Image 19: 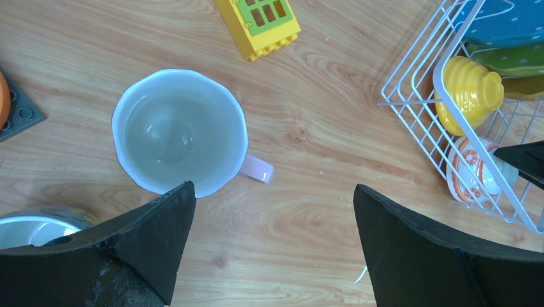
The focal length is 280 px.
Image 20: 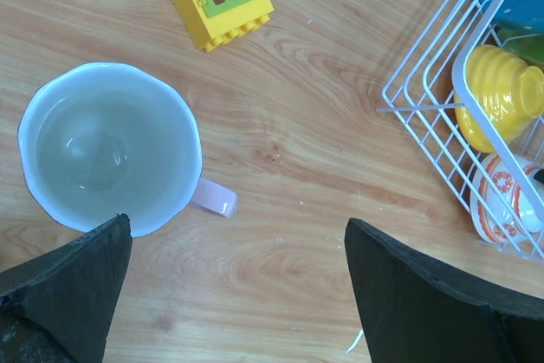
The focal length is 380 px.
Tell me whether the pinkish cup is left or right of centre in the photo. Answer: left
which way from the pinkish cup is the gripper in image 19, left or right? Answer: right
